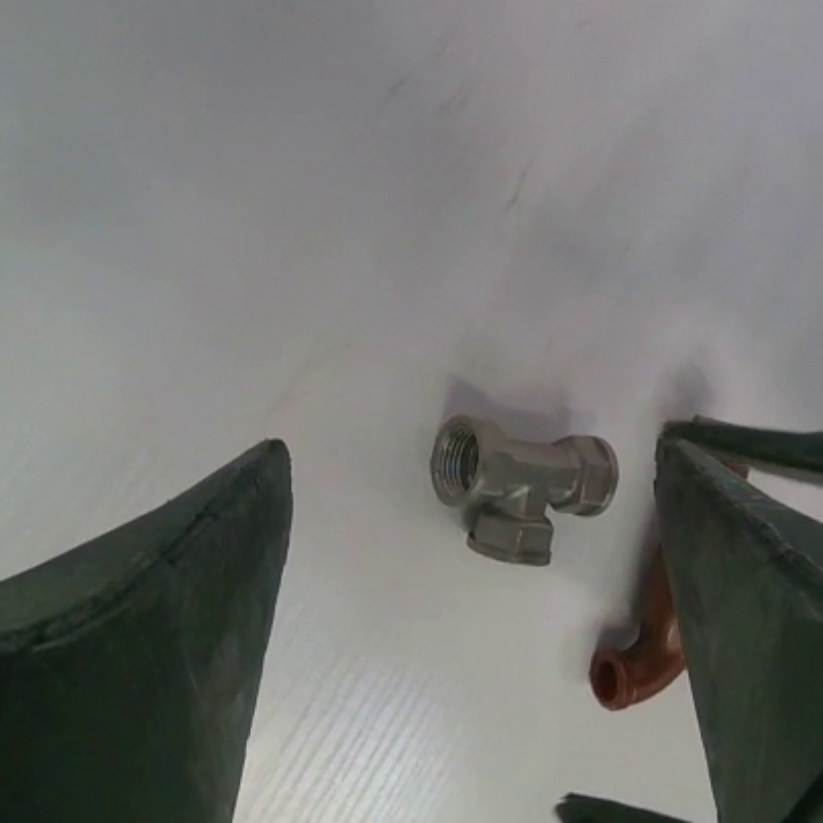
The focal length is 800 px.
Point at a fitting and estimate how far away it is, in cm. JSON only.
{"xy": [522, 485], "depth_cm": 22.7}
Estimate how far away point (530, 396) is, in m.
0.25
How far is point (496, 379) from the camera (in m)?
0.24
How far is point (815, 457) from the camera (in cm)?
17.0
